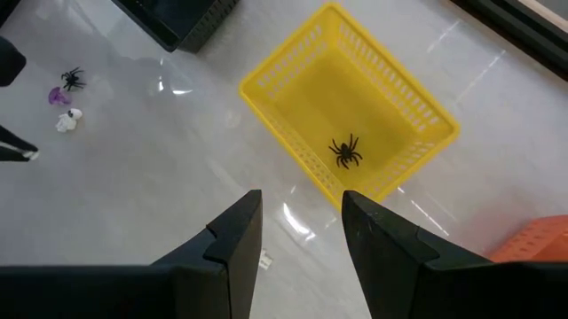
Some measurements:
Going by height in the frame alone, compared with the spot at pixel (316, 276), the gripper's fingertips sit higher.
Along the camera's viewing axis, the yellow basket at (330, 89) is 292 millimeters out.
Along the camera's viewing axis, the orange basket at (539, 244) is 213 millimeters out.
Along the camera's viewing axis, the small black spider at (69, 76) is 362 millimeters out.
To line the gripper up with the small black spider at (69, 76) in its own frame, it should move 279 millimeters to the left and 25 millimeters up.
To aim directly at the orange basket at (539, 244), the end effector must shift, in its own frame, down.
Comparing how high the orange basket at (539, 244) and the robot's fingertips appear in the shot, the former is lower.
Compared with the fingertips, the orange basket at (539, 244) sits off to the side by 178 millimeters to the right.
